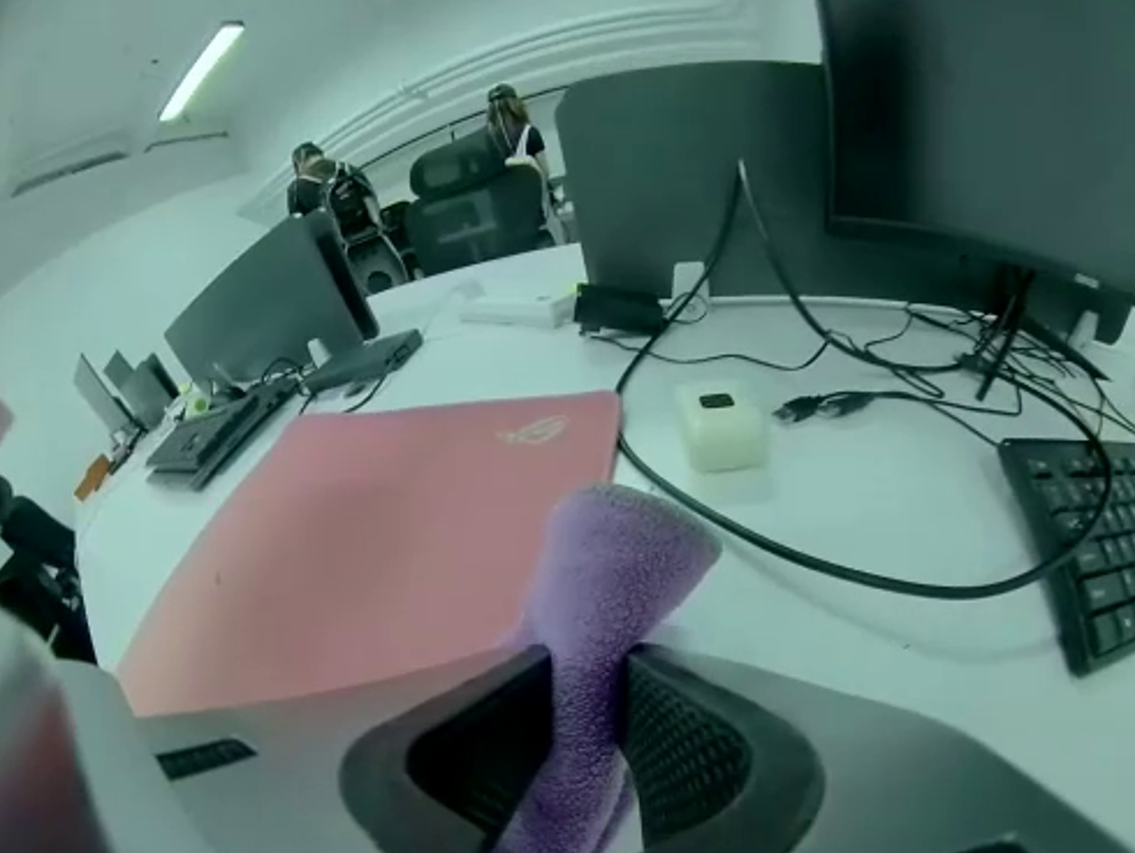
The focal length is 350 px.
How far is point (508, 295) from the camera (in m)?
0.473
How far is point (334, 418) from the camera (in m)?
0.359
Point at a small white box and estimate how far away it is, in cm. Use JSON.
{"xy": [730, 429], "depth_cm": 18.9}
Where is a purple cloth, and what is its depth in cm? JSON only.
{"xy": [608, 559], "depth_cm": 10.0}
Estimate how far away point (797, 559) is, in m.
0.145
